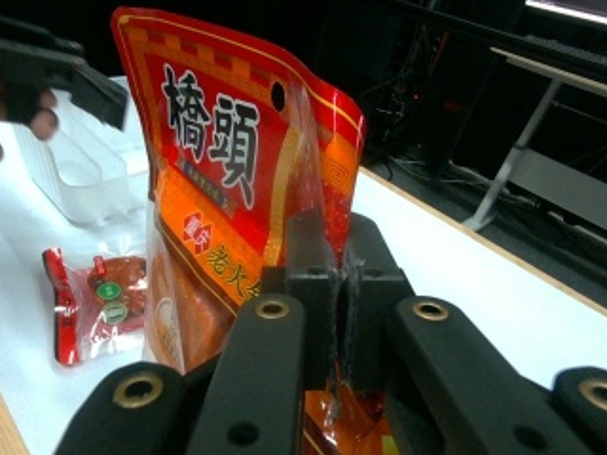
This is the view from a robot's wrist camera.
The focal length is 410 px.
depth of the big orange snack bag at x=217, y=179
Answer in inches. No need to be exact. I'd estimate 6 in.
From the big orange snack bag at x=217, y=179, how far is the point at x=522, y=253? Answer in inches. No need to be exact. Straight line: 75 in.
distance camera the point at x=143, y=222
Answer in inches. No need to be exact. I'd estimate 17 in.
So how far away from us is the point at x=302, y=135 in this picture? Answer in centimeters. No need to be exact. 10 cm, roughly.
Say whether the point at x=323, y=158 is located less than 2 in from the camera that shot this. no
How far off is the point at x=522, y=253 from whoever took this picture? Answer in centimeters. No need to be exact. Maybe 178 cm.
